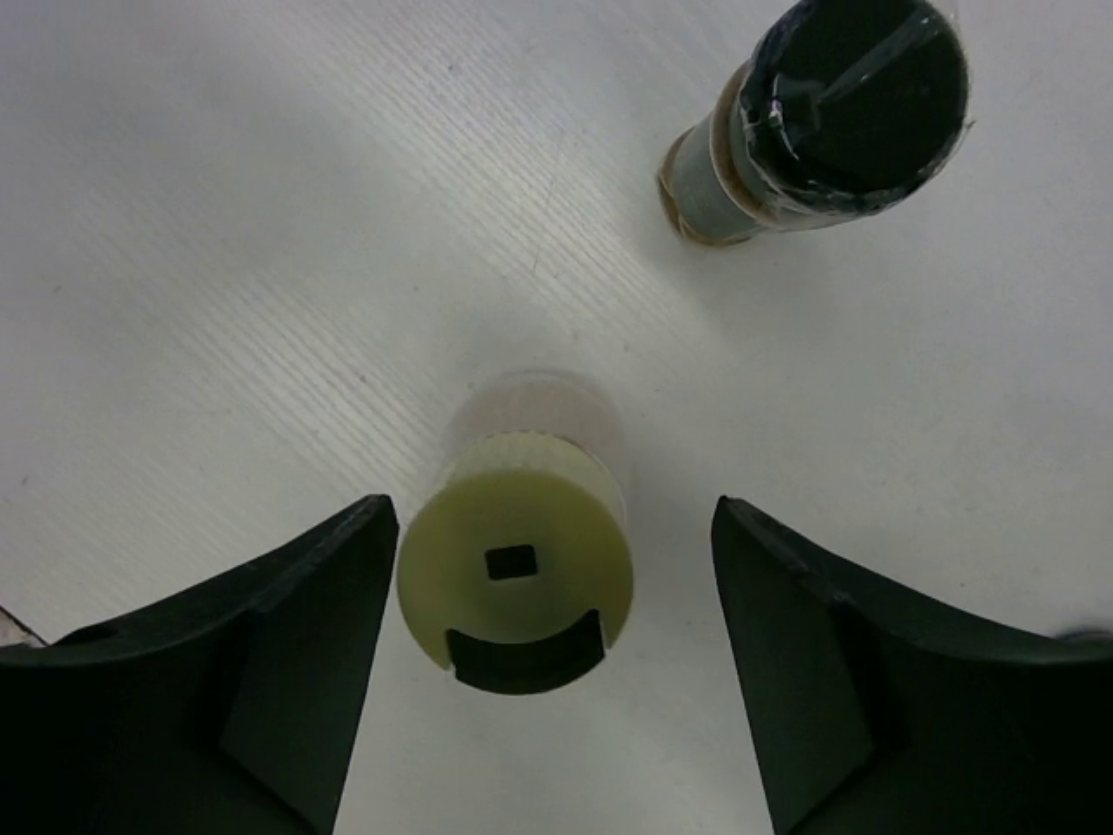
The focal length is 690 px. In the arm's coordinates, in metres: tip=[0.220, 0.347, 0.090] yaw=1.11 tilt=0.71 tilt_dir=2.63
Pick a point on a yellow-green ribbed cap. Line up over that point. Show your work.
Yellow-green ribbed cap: pixel (522, 564)
Where the gripper would land: (550, 510)
Error right in the picture ≈ -0.006 m
Error up in the picture ≈ -0.004 m
Picture right, in the arm's axes = (cos(yaw), sin(yaw)) = (cos(1.11), sin(1.11)) = (0.445, 0.896)
Picture up, in the arm's axes = (-sin(yaw), cos(yaw)) = (-0.896, 0.445)
Move = error right · picture right + error up · picture up = -0.006 · (0.445, 0.896) + (-0.004) · (-0.896, 0.445) = (0.001, -0.007) m
New position = tip + move = (0.220, 0.347) + (0.001, -0.007) = (0.221, 0.340) m
Distance to move = √(0.001² + (-0.007)²) = 0.007 m
Lined up before moving (within 0.02 m)? 0.007 < 0.02, so yes
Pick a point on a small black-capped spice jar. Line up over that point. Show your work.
Small black-capped spice jar: pixel (835, 112)
Where the gripper would land: (550, 510)
Error right in the picture ≈ 0.051 m
Error up in the picture ≈ 0.078 m
Picture right, in the arm's axes = (cos(yaw), sin(yaw)) = (cos(1.11), sin(1.11)) = (0.445, 0.896)
Picture up, in the arm's axes = (-sin(yaw), cos(yaw)) = (-0.896, 0.445)
Move = error right · picture right + error up · picture up = 0.051 · (0.445, 0.896) + 0.078 · (-0.896, 0.445) = (-0.047, 0.080) m
New position = tip + move = (0.220, 0.347) + (-0.047, 0.080) = (0.173, 0.427) m
Distance to move = √((-0.047)² + 0.080²) = 0.093 m
Lined up before moving (within 0.02 m)? 0.093 ≥ 0.02, so no
